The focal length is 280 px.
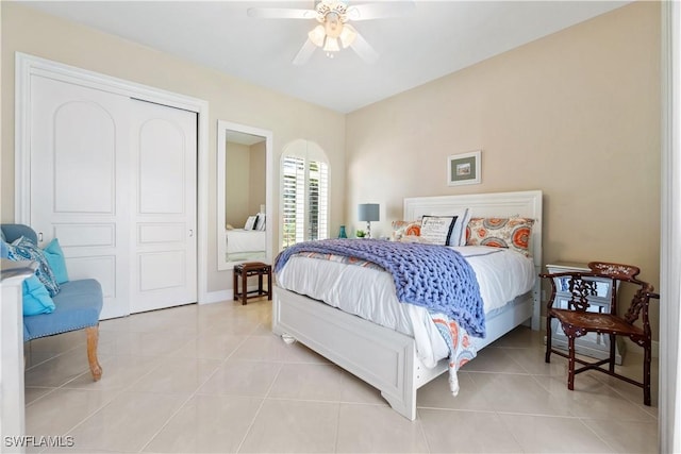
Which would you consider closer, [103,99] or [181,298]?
[103,99]

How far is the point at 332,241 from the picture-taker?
238 centimetres

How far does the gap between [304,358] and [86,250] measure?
237 centimetres

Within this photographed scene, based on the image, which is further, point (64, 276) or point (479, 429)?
point (64, 276)

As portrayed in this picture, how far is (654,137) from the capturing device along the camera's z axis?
208 centimetres

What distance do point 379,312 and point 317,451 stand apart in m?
0.70

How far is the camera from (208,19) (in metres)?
2.47

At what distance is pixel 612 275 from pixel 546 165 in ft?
3.95

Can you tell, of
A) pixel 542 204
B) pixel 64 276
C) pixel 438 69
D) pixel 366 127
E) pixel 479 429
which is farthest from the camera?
pixel 366 127

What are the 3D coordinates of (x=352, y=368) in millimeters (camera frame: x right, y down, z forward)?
(77, 892, 1734)

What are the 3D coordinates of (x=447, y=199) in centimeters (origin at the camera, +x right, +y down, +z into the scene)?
(129, -33, 332)

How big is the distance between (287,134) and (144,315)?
9.33ft

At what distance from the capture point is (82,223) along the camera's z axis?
2.61 meters

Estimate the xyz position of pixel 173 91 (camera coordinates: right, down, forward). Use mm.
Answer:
(-1858, -1508, 3070)

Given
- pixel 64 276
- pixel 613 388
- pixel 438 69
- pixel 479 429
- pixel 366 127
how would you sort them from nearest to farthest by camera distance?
1. pixel 479 429
2. pixel 613 388
3. pixel 64 276
4. pixel 438 69
5. pixel 366 127

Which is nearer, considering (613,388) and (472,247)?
(613,388)

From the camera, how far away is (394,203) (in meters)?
4.02

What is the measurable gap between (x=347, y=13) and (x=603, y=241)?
110 inches

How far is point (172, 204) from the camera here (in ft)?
10.3

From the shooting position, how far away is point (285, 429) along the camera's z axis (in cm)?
136

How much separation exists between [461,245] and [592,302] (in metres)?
1.02

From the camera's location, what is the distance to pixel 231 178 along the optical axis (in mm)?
3527

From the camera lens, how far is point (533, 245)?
265 cm
